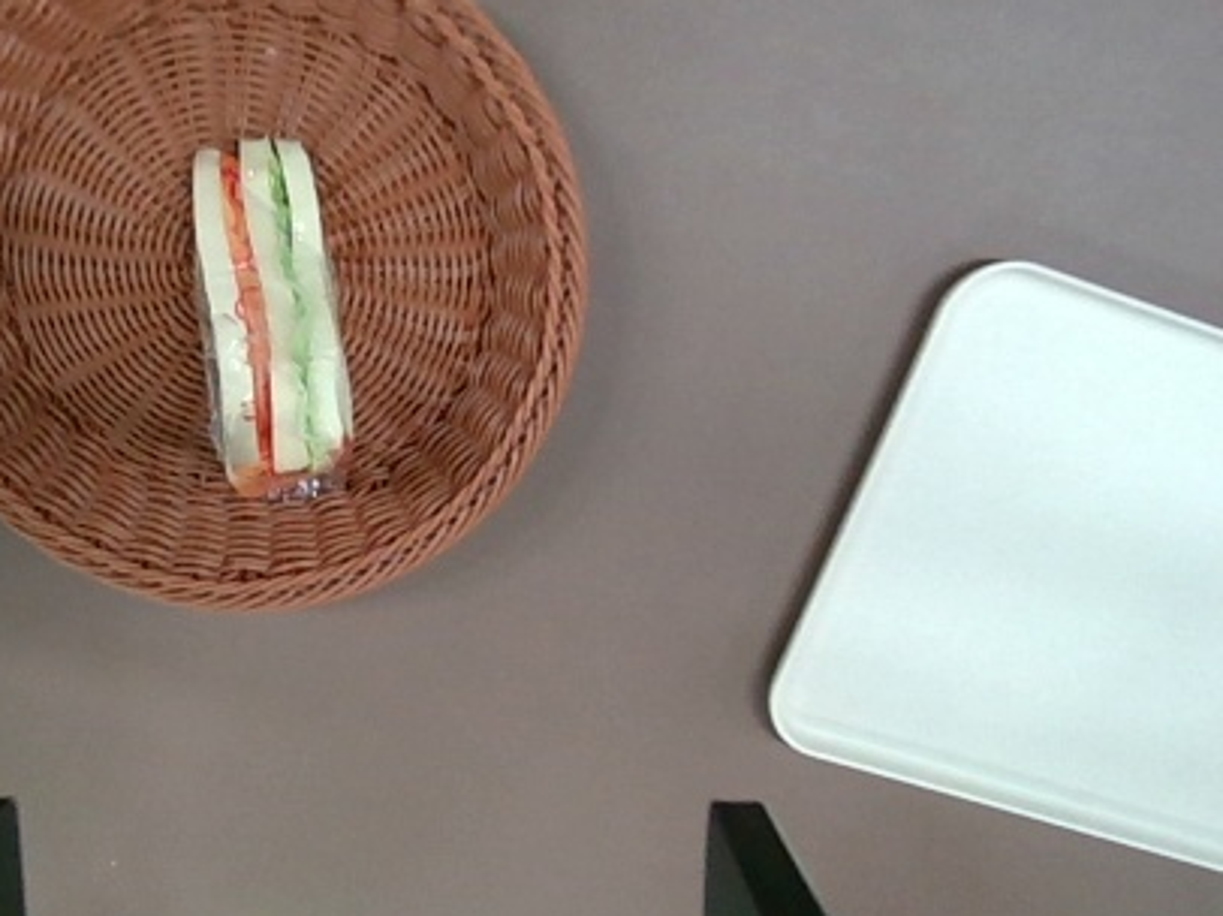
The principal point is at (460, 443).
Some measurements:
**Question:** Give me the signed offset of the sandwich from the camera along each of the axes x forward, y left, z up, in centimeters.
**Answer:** (43.5, 6.6, 2.0)

